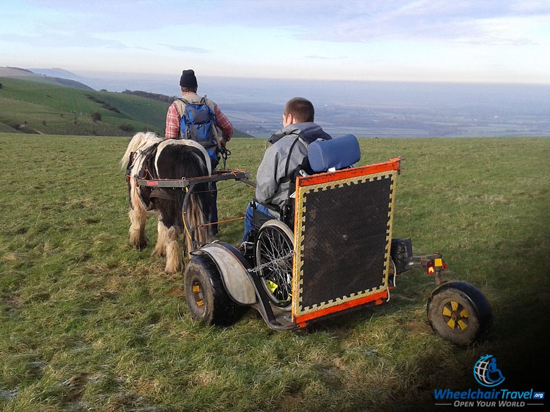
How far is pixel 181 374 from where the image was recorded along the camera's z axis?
3613 mm

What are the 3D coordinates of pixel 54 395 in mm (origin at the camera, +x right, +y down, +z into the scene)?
(-1712, 1473, 3348)

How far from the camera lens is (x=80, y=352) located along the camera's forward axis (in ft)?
13.2

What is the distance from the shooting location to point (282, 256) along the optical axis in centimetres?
417

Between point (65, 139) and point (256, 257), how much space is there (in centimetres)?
2429

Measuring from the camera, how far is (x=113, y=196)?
11086 millimetres

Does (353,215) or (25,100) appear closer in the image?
(353,215)

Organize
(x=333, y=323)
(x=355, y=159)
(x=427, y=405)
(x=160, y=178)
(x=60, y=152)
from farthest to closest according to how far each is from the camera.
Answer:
(x=60, y=152) → (x=160, y=178) → (x=333, y=323) → (x=355, y=159) → (x=427, y=405)

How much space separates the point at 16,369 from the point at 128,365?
0.94m

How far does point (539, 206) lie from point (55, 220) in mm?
10483

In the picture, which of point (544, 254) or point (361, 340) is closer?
point (361, 340)

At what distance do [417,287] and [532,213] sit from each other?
16.9 ft

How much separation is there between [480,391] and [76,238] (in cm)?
682

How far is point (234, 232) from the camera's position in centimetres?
809

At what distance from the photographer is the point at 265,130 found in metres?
59.3

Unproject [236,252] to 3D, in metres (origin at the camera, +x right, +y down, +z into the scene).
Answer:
(-0.40, 0.48, 4.45)

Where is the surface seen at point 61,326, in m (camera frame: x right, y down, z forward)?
(-2.27, 1.28, 4.58)

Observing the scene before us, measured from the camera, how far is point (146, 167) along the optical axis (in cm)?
605

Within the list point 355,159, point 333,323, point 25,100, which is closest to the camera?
point 355,159

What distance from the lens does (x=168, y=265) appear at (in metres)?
6.08

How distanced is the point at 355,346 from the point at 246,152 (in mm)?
16544

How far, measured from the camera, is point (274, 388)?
337 centimetres
